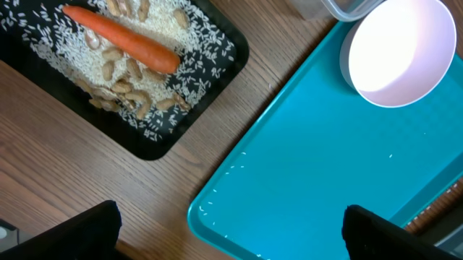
Prompt: If someone accidentally deleted half the image and the carrot vanished, which half went, left or right?
Response: Left.

Prompt: Pushing the carrot from its left side in the image, would it travel toward the edge or the middle of the photo?
Response: The middle.

Prompt: If the right half of the photo were blacked out, could you still see the part of the teal tray at (331,152)?
Response: No.

